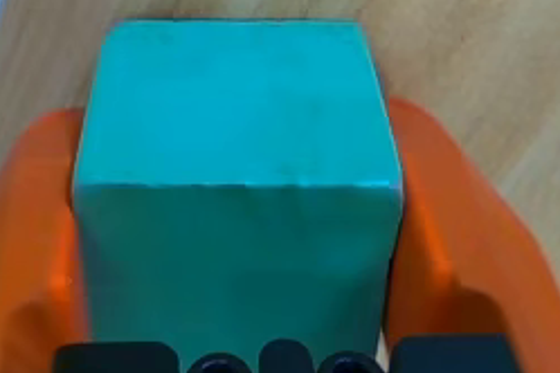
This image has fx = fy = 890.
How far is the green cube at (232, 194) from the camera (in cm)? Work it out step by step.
Actual size ≈ 3.9 cm
Endpoints: (75, 194), (401, 194)
Size in the image = 401 - 75 = 326 px
Distance from the camera = focal length · actual size / size in the image = 890 · 3.9 / 326 = 10.6 cm
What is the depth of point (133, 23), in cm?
13.7
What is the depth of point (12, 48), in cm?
14.5
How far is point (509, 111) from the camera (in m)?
0.145
